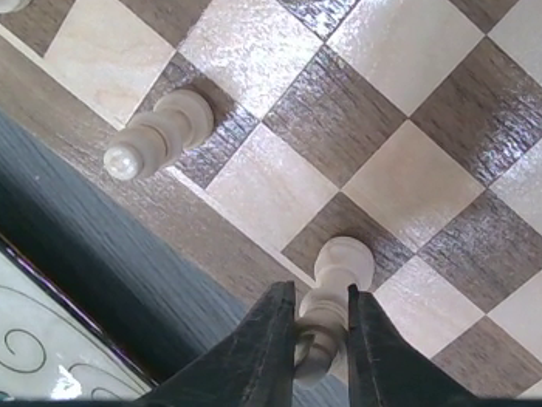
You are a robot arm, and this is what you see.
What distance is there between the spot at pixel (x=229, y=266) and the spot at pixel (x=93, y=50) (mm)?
78 mm.
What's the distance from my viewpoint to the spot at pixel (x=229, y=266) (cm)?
20.1 cm.
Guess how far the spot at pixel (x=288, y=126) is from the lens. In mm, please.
176 mm.
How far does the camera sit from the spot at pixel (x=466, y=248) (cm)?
17.7 cm.
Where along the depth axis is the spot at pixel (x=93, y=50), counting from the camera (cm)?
18.3 cm.
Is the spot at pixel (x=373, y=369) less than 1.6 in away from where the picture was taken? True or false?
False.
